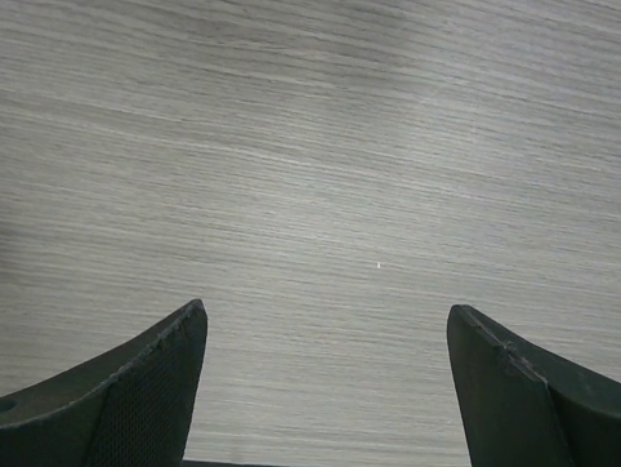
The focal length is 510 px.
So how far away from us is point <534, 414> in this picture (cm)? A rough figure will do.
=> About 8 cm.
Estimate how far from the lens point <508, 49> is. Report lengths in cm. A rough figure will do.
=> About 23 cm.
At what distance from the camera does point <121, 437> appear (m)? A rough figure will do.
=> About 0.09 m.
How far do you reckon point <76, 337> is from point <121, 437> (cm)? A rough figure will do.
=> About 22 cm.
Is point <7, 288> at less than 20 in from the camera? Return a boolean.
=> True
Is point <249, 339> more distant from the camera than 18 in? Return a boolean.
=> False
